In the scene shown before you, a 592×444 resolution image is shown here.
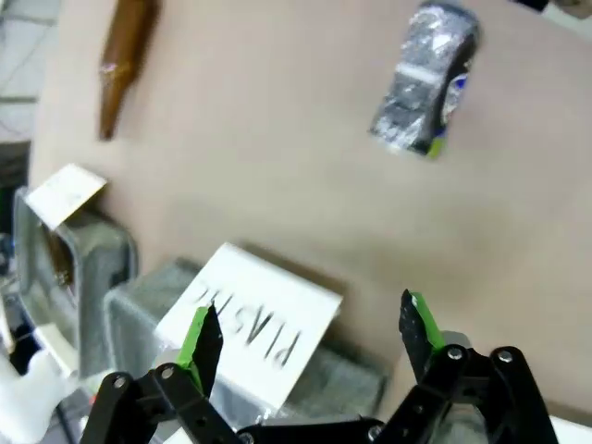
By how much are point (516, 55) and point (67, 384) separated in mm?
867

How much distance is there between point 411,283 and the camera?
271mm

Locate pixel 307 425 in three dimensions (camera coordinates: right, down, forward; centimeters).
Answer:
(0.3, 5.1, 7.7)

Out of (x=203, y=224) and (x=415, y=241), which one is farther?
(x=203, y=224)

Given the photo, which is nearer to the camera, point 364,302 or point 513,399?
point 513,399

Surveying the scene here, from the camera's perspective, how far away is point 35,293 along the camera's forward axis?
505mm

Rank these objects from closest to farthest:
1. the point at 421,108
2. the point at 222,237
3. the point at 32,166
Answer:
the point at 421,108 → the point at 222,237 → the point at 32,166

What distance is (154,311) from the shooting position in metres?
0.282

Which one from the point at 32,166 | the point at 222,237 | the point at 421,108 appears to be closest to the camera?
the point at 421,108

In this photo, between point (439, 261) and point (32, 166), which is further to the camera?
point (32, 166)

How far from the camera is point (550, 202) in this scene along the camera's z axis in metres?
0.208

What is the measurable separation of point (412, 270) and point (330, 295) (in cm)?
7.1

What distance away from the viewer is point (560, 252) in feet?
0.686

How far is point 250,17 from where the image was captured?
11.46 inches

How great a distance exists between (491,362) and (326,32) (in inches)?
10.96

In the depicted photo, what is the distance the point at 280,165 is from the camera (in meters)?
0.306

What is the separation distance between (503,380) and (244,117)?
300mm

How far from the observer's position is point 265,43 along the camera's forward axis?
28.9 centimetres

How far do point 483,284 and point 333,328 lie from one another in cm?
14.4

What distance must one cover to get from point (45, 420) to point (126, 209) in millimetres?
481

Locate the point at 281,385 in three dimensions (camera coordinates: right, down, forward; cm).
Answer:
(-1.0, 11.5, 23.1)

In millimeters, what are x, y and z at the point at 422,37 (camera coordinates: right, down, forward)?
(87, -130, 194)

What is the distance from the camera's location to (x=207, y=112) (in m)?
0.332
